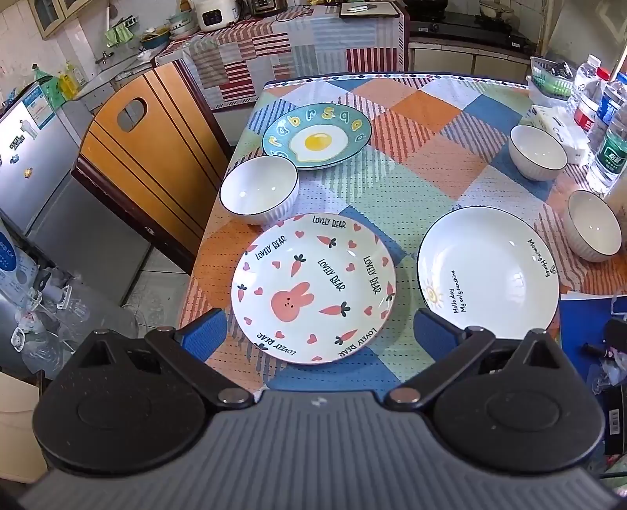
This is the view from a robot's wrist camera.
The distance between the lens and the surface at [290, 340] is 325 mm.
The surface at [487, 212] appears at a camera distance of 351 mm.
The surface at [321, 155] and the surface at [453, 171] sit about 229 mm from each other.
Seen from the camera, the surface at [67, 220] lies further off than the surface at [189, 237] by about 246 mm.
